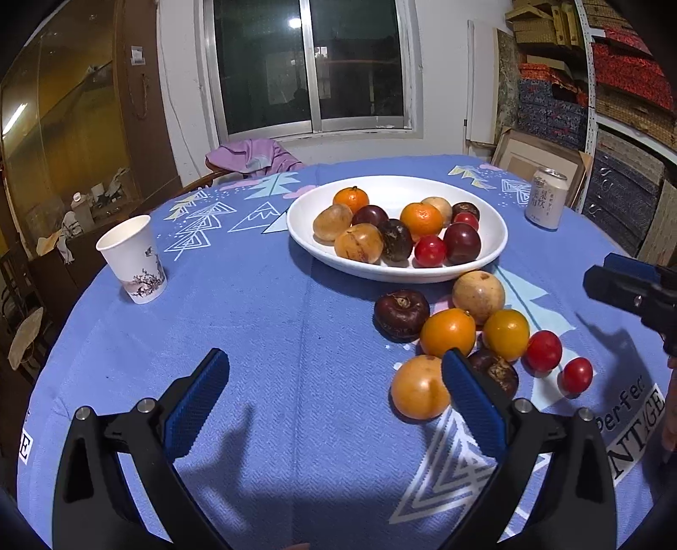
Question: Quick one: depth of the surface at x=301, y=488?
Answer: 11 cm.

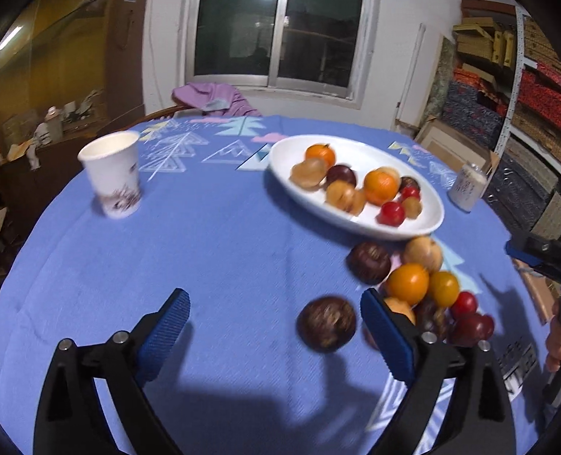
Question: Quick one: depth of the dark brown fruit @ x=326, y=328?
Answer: 13 cm.

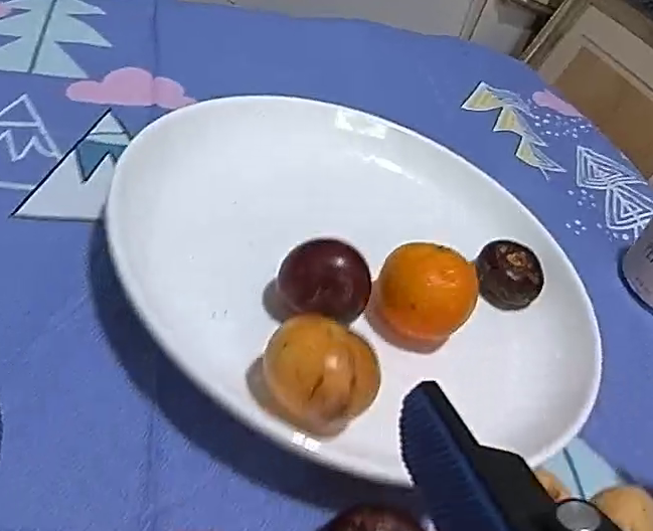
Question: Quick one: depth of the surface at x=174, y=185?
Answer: 30 cm.

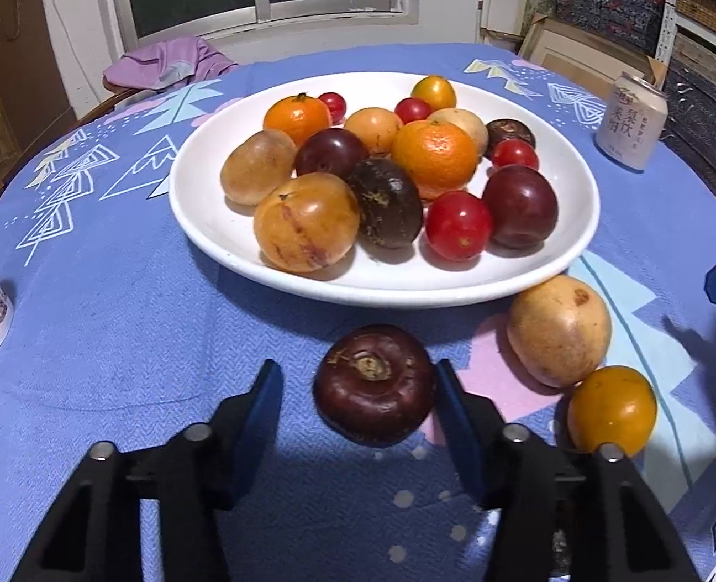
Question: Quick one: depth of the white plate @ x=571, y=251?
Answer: 12 cm.

